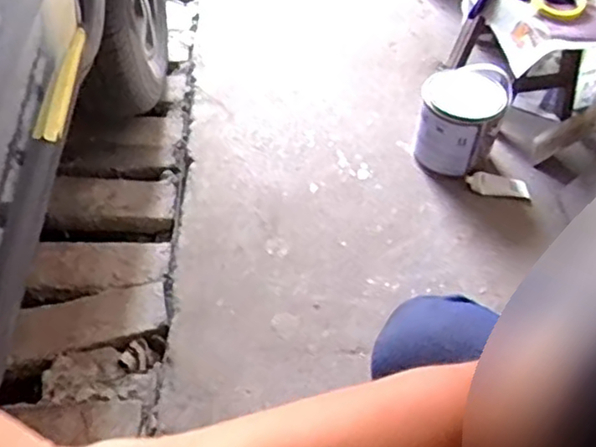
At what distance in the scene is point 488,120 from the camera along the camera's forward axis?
1.226 metres

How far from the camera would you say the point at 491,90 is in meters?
1.343

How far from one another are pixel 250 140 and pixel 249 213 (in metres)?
0.221

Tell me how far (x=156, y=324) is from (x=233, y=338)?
170 mm

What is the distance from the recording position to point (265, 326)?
1.079 m

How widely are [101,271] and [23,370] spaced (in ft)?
0.773

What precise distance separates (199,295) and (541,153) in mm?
797

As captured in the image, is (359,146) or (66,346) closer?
(66,346)

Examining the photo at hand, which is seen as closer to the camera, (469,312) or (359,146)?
(469,312)

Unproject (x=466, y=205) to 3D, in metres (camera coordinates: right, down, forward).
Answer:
(0.338, -0.036, 1.285)

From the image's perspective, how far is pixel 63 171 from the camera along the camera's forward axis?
1.421 metres

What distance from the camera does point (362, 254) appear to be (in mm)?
1200

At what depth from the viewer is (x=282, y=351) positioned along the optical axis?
40.91 inches

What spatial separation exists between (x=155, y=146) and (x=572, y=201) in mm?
915

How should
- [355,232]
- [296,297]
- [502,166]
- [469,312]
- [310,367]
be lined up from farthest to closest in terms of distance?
1. [502,166]
2. [355,232]
3. [296,297]
4. [310,367]
5. [469,312]

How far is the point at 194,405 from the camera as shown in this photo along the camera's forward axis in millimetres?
986

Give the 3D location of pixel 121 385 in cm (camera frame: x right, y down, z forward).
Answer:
(-28.8, 26.5, 105.7)

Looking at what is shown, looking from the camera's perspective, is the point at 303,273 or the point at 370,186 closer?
the point at 303,273

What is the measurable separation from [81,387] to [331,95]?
86.7 centimetres

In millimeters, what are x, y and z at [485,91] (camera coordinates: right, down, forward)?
(391, -275, 1339)

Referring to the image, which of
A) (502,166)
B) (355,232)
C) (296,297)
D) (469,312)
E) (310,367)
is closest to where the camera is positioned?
(469,312)

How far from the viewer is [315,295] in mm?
1136

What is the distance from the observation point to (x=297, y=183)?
4.383 feet
